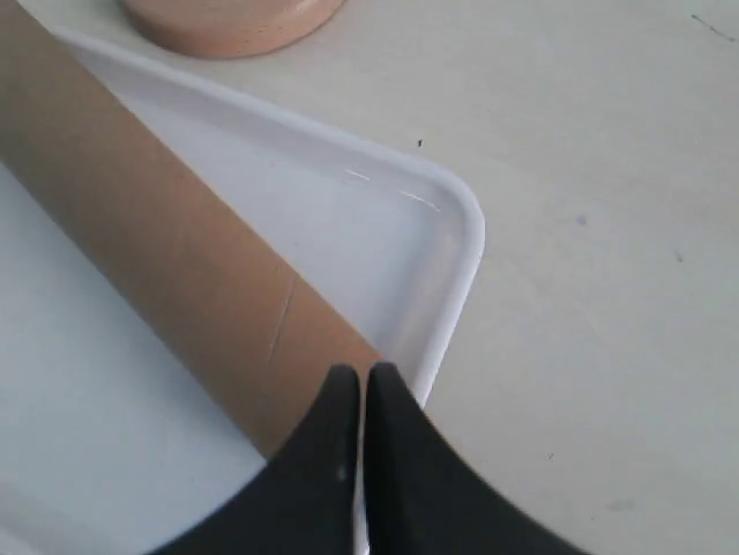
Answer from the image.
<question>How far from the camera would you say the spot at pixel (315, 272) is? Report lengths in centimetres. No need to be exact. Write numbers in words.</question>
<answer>Twenty-four centimetres.</answer>
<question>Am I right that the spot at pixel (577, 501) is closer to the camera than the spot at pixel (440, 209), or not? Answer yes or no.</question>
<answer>Yes.</answer>
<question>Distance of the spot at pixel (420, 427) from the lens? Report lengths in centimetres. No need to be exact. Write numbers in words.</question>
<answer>Nine centimetres.</answer>
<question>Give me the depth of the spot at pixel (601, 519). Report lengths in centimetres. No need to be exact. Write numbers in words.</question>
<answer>Twenty-one centimetres.</answer>
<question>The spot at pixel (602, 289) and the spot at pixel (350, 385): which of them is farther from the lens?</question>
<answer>The spot at pixel (602, 289).</answer>
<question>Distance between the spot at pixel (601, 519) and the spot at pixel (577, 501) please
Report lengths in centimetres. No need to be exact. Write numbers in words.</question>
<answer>One centimetre.</answer>
